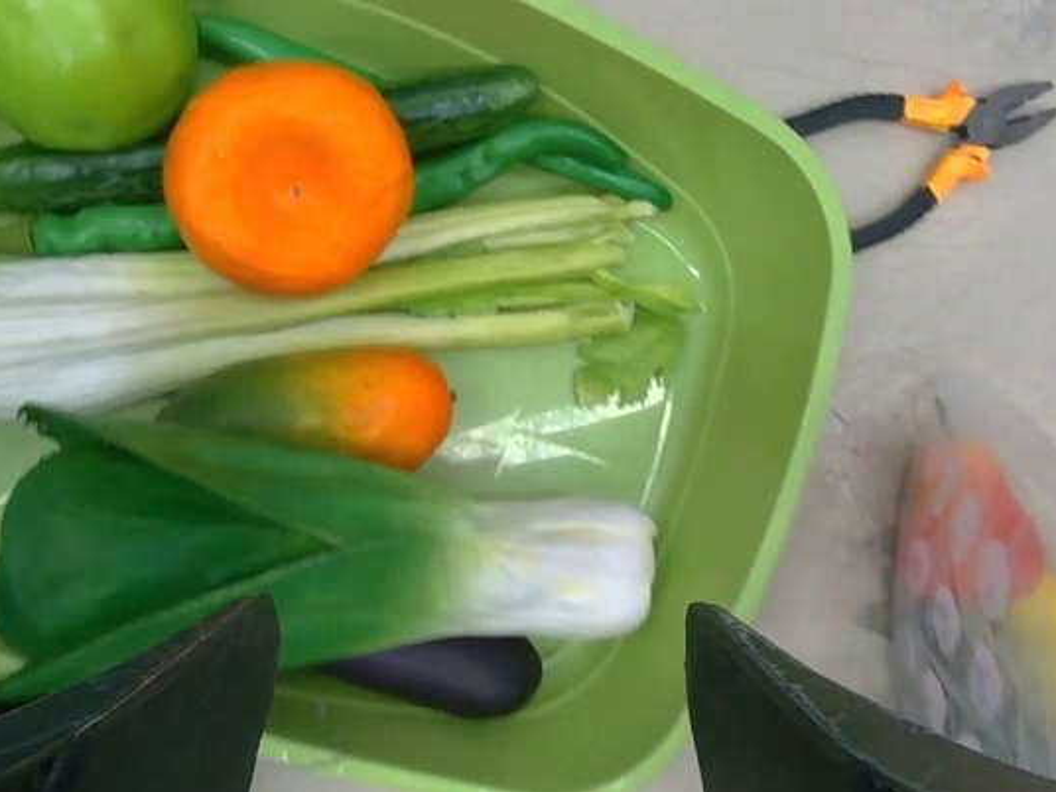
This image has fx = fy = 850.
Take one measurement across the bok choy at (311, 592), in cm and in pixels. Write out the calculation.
Actual span ≈ 21.8 cm
Opposite edges: (0, 551), (619, 634)
Apparent span = √((619 - 0)² + (634 - 551)²) = 625 px
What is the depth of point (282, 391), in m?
0.308
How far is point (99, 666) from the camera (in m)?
0.222
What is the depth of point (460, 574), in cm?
29.9
